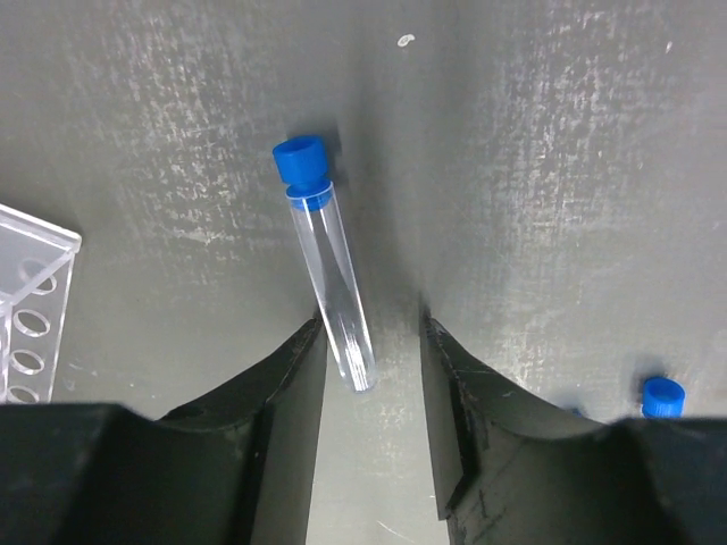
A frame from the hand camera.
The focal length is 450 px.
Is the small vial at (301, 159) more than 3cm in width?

No

